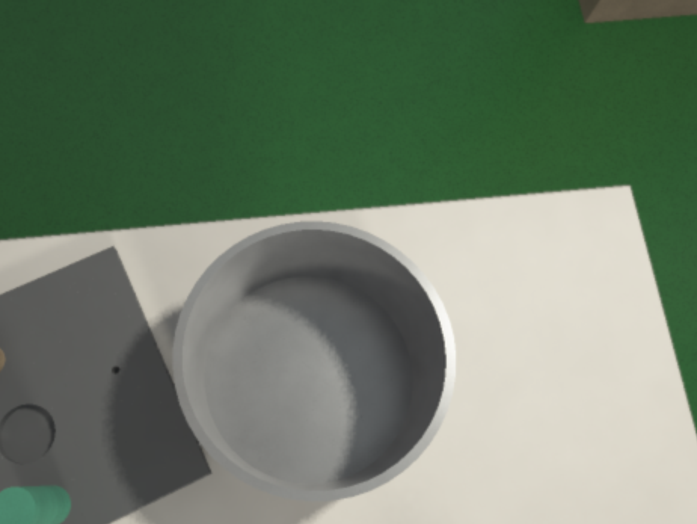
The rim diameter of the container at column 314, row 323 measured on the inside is 5.0 inches.
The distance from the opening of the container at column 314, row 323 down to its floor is 2.8 inches.
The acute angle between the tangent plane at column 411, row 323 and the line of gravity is 2 degrees.
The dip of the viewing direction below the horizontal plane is 70 degrees.
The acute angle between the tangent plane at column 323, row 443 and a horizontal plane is 0 degrees.
